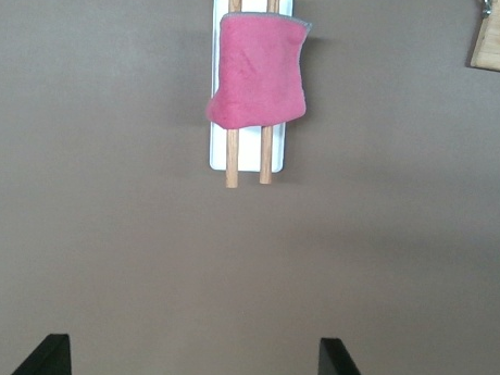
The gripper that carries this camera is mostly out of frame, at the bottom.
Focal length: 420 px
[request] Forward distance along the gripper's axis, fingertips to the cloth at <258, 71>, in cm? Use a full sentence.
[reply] Counting only the direction the gripper points, the cloth at <258, 71> is ahead of the jaw tips by 32.4cm.
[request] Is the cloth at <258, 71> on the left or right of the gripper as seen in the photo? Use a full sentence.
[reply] The lateral correction needed for the cloth at <258, 71> is to the right.
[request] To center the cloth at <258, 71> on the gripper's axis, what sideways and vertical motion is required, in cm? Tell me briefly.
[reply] You'd move 4.9cm to the right and 18.0cm up.
